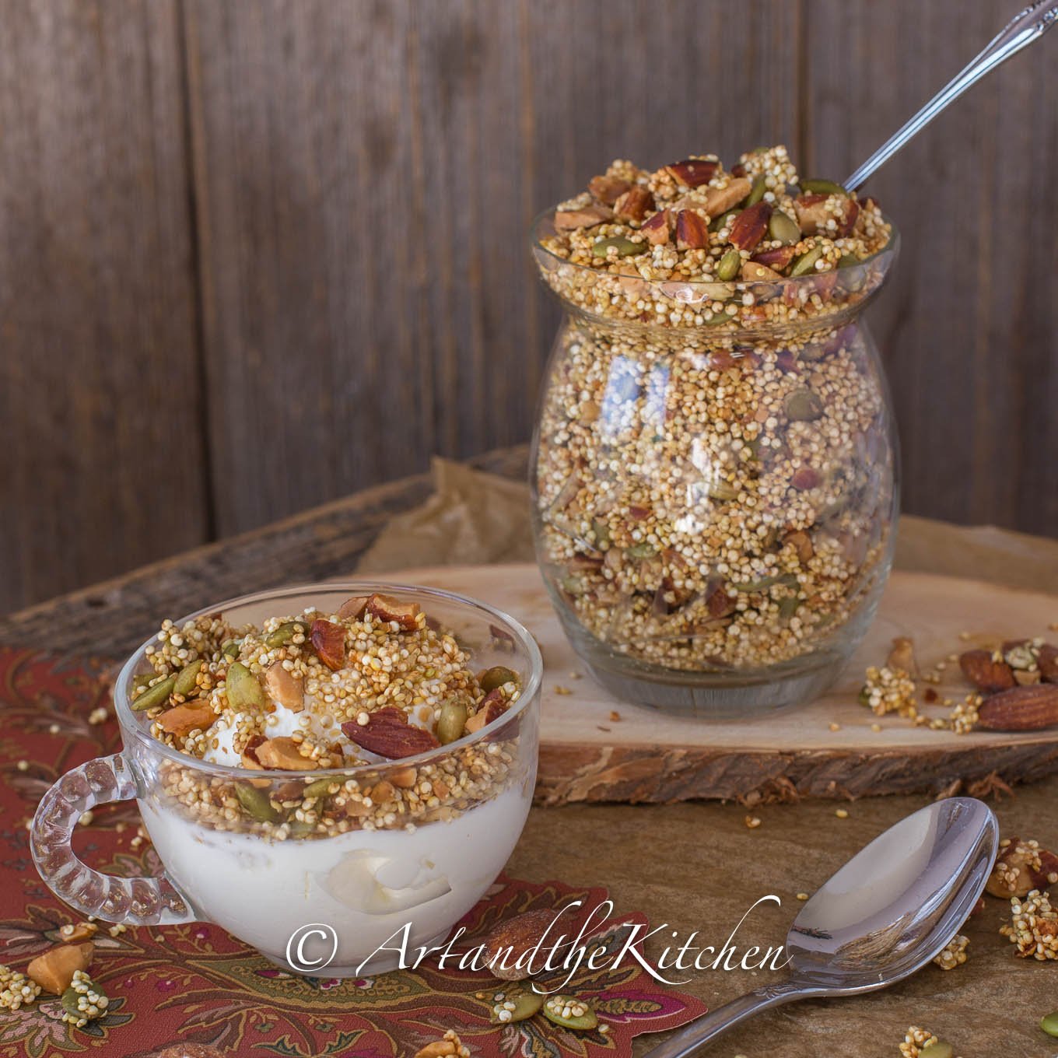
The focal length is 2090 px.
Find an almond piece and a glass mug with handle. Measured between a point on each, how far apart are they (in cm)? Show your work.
Almond piece: pixel (390, 734), depth ≈ 43.0 cm
Glass mug with handle: pixel (276, 814), depth ≈ 41.6 cm
Difference in the image plane ≈ 2.6 cm
Depth difference = 43.0 − 41.6 = 1.4 cm
Distance = √(difference in the image plane² + depth difference²) = √(2.6² + 1.4²) = 3.0 cm
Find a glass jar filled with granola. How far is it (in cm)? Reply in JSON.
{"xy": [713, 429], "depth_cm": 49.5}
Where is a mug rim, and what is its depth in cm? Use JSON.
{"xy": [344, 770], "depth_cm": 41.2}
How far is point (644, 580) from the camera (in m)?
0.510
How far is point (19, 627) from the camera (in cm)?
63.0
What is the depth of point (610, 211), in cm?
51.5
